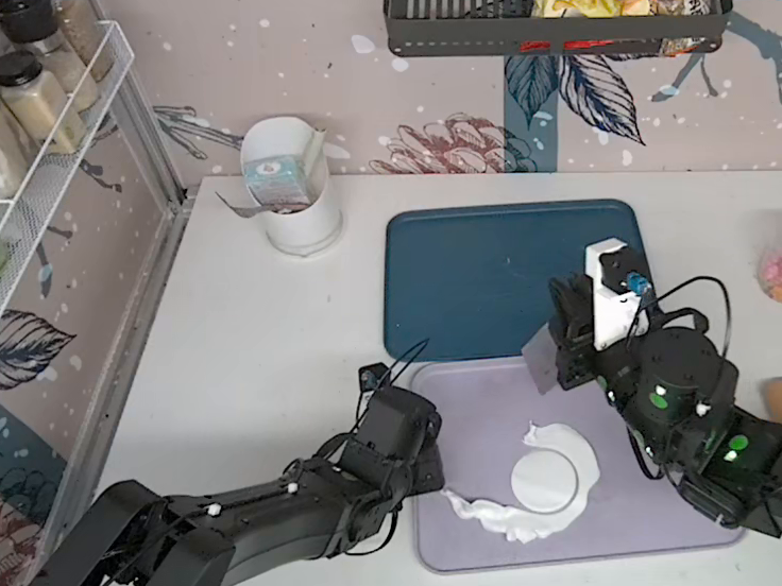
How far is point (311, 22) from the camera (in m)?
1.07
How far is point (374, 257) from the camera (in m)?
1.13
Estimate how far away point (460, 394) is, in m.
0.97
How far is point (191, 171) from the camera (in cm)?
124.8
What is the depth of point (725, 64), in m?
1.14
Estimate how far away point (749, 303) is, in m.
1.08
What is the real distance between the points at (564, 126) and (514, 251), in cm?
22.0
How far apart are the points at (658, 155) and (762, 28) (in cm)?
25.1
